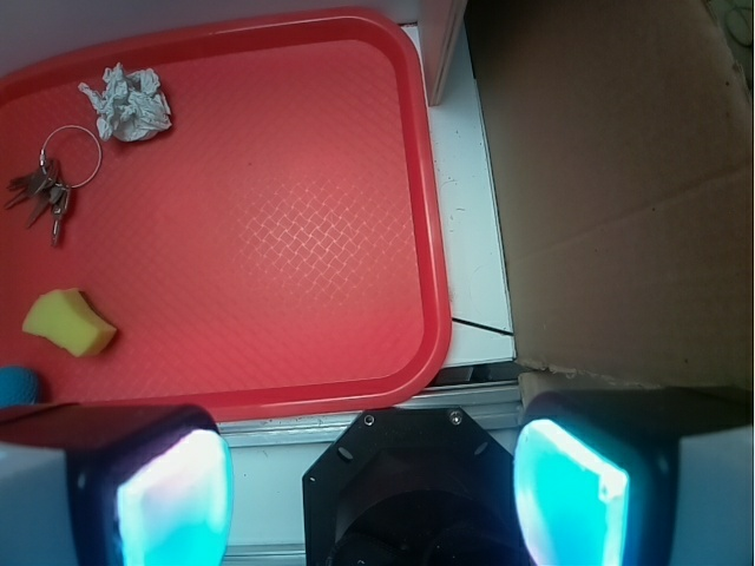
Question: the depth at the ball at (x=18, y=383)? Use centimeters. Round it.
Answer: 30 centimeters

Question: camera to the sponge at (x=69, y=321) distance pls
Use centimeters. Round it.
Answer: 28 centimeters

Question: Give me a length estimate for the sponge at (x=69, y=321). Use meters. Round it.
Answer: 0.06 meters

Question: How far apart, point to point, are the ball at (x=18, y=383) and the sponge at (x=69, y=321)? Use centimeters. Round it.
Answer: 8 centimeters

